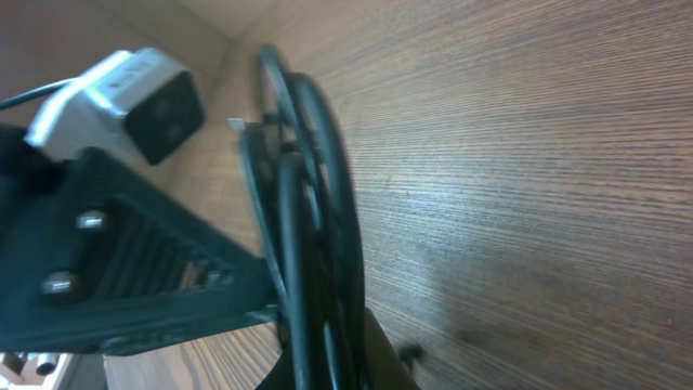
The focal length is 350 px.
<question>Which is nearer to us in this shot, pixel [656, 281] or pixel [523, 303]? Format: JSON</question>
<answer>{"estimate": "pixel [656, 281]"}</answer>
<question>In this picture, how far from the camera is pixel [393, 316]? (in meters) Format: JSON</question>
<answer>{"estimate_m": 0.227}</answer>
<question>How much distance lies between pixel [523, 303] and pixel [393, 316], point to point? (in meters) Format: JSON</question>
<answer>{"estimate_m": 0.082}</answer>
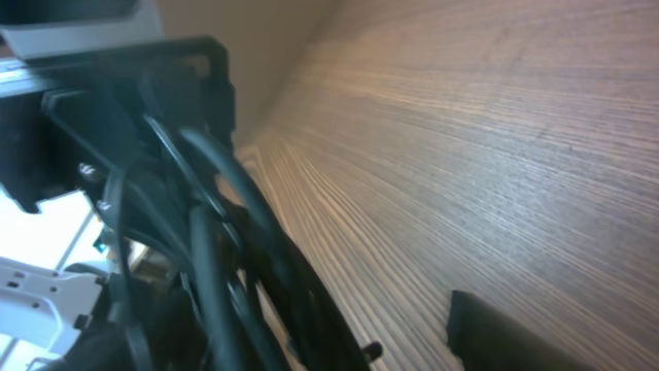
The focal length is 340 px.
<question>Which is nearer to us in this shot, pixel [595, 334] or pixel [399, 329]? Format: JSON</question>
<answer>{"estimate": "pixel [595, 334]"}</answer>
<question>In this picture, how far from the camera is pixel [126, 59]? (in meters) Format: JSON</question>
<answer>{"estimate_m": 0.126}</answer>
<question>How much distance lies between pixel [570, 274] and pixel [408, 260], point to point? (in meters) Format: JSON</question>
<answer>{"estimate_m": 0.113}</answer>
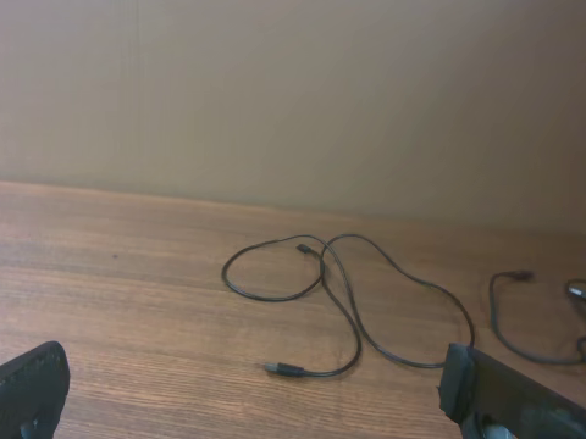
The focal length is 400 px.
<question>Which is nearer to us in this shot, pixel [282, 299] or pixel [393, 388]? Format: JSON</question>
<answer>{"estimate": "pixel [393, 388]"}</answer>
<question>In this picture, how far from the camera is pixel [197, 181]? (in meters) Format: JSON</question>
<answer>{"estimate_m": 0.626}</answer>
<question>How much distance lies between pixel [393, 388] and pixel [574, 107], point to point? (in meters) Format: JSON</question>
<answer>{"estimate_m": 0.499}</answer>
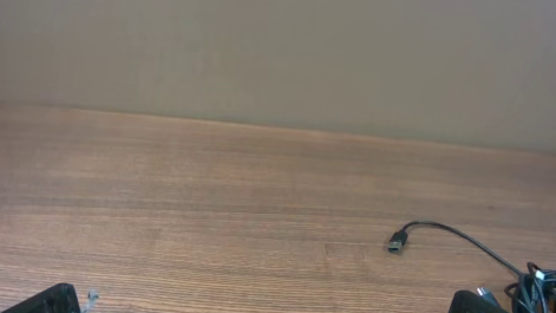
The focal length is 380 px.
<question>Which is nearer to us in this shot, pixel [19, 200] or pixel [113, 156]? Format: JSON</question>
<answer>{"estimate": "pixel [19, 200]"}</answer>
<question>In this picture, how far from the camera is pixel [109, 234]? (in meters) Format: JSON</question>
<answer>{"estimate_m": 0.354}</answer>
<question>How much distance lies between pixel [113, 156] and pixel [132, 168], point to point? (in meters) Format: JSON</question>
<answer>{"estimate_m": 0.038}</answer>
